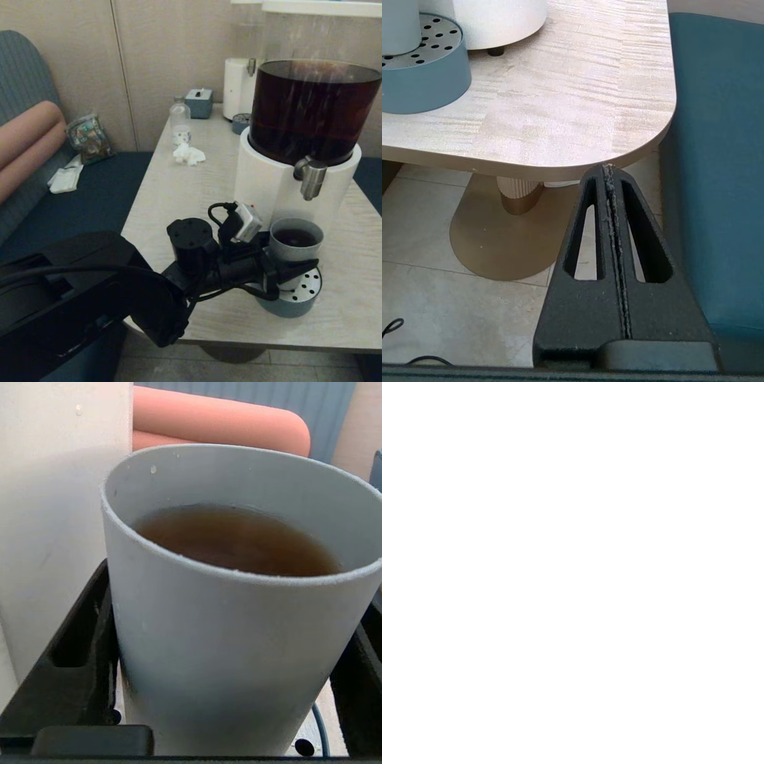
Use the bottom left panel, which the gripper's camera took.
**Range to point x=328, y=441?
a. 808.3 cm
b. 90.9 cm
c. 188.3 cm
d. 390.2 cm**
b

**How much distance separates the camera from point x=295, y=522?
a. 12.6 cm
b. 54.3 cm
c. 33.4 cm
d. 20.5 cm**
a

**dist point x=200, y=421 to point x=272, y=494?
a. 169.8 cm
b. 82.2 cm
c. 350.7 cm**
b

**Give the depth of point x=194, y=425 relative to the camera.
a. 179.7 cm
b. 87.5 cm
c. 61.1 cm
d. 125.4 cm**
b

